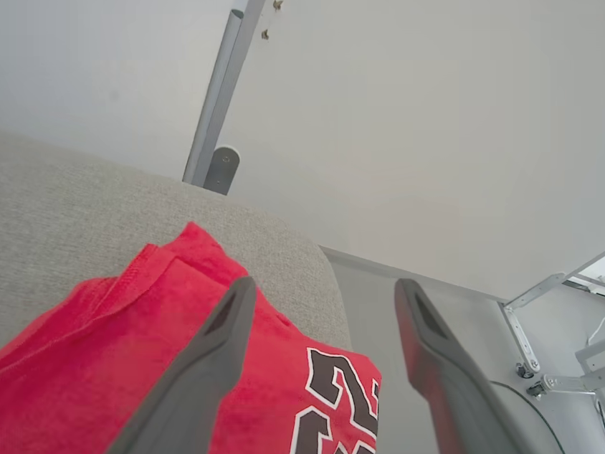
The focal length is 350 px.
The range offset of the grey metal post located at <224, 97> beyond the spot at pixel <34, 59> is ten centimetres.
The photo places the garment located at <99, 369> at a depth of nineteen centimetres.
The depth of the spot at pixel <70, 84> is forty-four centimetres.
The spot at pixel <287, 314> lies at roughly thirty-two centimetres from the camera.
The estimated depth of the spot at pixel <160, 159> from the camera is fifty-four centimetres.
